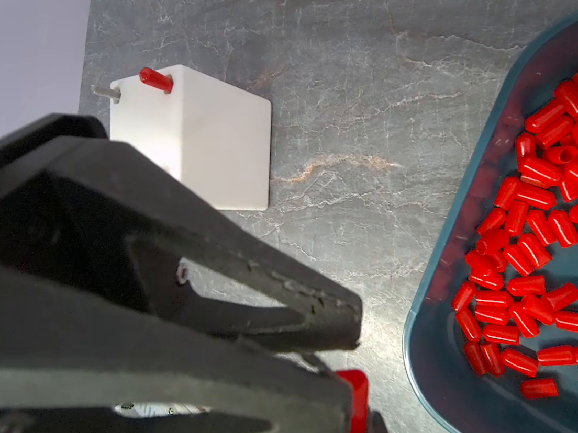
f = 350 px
* **camera range to the red sleeve at x=156, y=80:** 30.2 centimetres
* **camera range to the white box at x=211, y=148:** 33.1 centimetres
* **camera range to pixel x=262, y=203:** 38.4 centimetres
* **camera range to pixel x=254, y=197:** 37.4 centimetres
* **camera range to pixel x=526, y=122:** 22.3 centimetres
* **camera range to pixel x=421, y=167:** 28.3 centimetres
* **range to pixel x=206, y=137:** 32.6 centimetres
